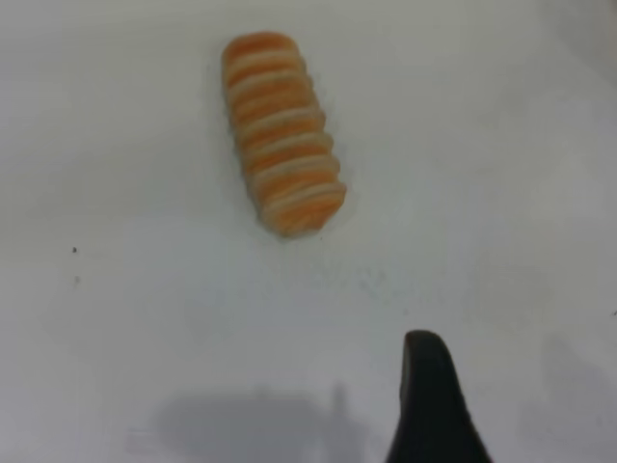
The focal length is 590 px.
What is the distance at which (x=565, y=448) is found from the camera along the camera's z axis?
0.341 meters

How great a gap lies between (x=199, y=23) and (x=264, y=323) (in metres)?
0.211

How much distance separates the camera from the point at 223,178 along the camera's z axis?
376mm

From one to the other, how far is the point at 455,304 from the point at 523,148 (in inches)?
4.95

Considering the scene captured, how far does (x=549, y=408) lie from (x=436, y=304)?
0.285ft

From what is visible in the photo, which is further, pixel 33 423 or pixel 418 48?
pixel 418 48

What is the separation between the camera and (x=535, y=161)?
40.6 cm

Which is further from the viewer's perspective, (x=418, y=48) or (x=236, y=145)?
(x=418, y=48)

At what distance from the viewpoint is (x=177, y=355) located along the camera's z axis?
0.339 metres

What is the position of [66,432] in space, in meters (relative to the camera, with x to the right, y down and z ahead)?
(-0.134, 0.105, 0.321)

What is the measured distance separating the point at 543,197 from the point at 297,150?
0.570ft

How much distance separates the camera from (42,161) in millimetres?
367

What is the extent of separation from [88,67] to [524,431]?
351mm

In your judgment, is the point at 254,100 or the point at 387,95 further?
the point at 387,95

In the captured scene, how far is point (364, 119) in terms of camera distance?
0.405 meters

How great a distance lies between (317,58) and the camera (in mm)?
415

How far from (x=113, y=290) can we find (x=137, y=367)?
0.048m

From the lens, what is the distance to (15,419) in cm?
32.2

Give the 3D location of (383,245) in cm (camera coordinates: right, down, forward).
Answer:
(4.3, 0.5, 37.5)

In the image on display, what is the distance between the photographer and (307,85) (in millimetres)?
357

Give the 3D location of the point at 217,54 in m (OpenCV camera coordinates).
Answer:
(-0.066, -0.124, 0.400)
